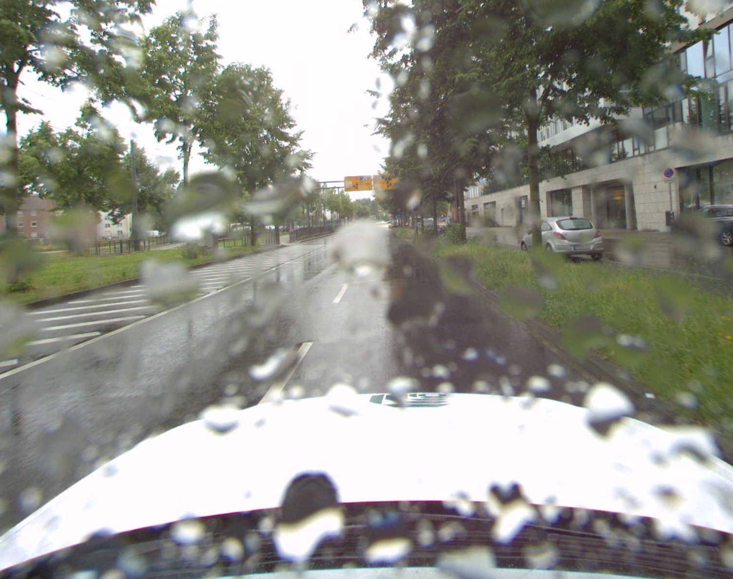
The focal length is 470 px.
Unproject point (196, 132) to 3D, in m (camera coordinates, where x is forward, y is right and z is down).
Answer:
(20.82, -7.55, -6.93)

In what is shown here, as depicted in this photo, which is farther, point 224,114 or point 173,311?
point 224,114

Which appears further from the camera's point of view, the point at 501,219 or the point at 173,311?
the point at 501,219

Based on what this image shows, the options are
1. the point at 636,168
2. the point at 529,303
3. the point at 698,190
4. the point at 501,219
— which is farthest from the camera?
the point at 501,219

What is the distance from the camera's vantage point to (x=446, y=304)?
27.8 ft

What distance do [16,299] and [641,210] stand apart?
30.9m

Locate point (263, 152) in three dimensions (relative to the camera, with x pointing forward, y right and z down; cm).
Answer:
(2998, -664, -879)

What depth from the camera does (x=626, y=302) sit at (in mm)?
6009

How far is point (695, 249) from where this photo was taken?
1567 cm

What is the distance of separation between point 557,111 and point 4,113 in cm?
1158

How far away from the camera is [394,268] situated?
55.8m

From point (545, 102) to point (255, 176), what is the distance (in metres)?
21.5

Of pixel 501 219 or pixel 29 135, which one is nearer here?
pixel 29 135

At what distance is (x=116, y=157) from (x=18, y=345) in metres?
27.5

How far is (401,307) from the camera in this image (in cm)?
5592

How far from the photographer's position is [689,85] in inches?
318

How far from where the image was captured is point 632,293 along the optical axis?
649 centimetres

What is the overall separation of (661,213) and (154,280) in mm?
26796

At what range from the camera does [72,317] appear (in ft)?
29.2

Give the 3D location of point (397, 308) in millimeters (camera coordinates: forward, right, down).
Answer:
(55939, 3771, 1970)

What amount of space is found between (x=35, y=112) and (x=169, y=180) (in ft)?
215

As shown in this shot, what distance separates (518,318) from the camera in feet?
23.4

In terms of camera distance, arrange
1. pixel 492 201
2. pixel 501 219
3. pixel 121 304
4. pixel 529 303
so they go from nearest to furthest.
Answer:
pixel 529 303 → pixel 121 304 → pixel 501 219 → pixel 492 201
